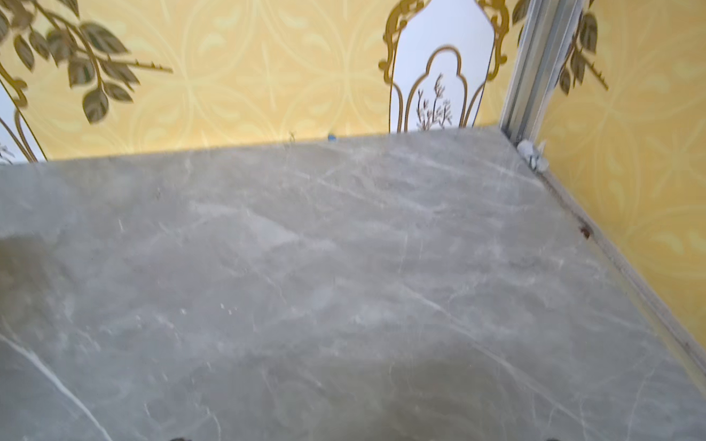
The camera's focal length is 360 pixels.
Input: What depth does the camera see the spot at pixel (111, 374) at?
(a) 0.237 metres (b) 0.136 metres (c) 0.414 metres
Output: a
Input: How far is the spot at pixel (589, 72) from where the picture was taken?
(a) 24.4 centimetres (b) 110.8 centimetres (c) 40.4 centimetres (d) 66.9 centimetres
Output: c
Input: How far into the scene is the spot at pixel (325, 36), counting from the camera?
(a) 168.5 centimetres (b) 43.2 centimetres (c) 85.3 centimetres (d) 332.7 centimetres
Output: b
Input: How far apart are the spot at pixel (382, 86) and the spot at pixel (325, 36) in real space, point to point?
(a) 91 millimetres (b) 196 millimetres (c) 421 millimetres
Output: a
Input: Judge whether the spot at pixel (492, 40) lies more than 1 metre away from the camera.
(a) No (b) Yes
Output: a
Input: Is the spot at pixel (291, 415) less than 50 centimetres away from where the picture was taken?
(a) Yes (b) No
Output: a
